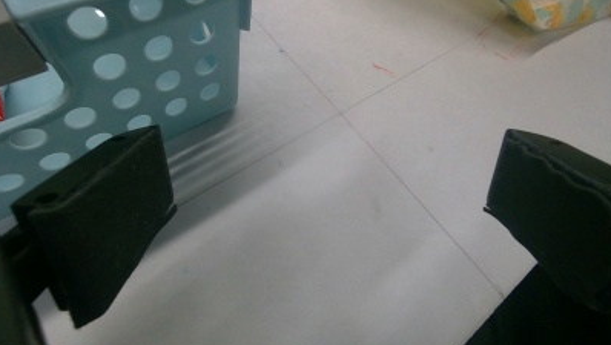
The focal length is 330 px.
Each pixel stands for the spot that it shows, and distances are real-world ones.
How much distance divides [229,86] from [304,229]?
0.227 ft

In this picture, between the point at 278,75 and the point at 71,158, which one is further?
the point at 278,75

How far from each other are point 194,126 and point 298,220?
6.4 centimetres

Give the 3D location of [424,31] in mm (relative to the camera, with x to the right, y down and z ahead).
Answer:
(75, -89, 207)

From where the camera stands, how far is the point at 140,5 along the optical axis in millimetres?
89

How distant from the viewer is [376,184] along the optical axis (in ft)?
0.502

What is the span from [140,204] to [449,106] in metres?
0.163

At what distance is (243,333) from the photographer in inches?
4.69

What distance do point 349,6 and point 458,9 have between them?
77mm

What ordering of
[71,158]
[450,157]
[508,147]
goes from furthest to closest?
[450,157] > [71,158] > [508,147]

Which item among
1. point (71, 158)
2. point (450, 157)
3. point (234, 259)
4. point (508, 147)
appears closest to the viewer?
point (508, 147)

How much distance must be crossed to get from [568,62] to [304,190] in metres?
0.200

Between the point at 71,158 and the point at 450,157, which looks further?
the point at 450,157

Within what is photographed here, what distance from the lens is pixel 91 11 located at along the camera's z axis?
82 mm

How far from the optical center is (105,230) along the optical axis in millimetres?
64

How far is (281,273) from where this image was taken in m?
0.130

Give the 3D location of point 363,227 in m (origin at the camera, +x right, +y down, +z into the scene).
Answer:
(0.025, 0.024, 0.143)

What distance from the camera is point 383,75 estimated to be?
0.185m

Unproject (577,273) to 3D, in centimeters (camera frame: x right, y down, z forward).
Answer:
(5.2, 2.0, 6.3)

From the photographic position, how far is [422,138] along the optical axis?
16.9 cm

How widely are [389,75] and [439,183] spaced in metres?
0.068

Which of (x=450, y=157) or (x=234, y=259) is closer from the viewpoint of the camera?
(x=234, y=259)

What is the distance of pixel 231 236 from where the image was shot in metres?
0.134
